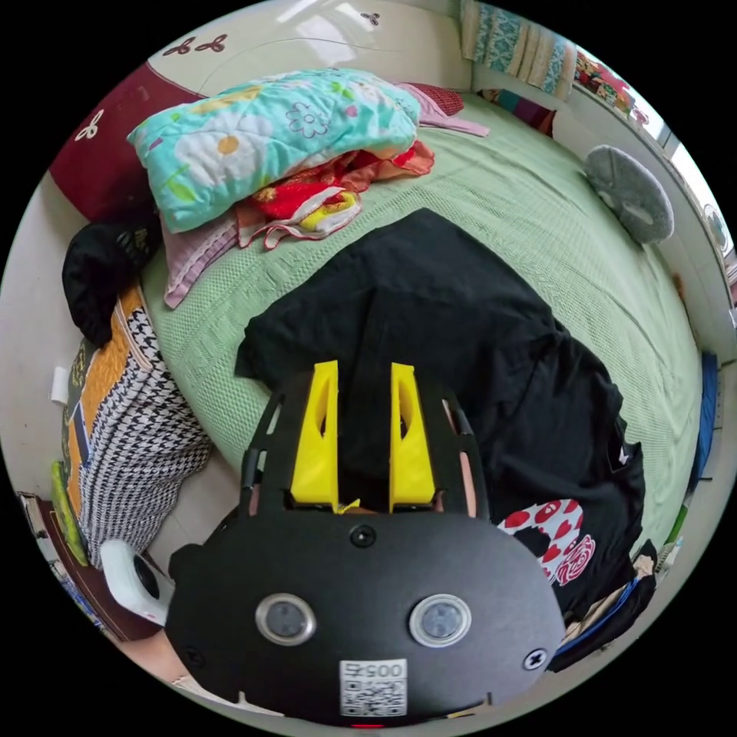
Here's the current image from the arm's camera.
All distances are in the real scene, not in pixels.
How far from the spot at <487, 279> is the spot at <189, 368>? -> About 418 mm, straight-line.
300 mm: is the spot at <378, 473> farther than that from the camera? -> no
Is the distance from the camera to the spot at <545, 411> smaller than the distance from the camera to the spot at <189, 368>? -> yes
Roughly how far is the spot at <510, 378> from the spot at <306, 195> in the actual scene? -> That's roughly 358 mm.
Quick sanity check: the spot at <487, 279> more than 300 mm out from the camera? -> no
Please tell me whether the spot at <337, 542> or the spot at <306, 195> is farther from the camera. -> The spot at <306, 195> is further away.
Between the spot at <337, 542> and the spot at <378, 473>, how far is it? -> About 173 mm apart.
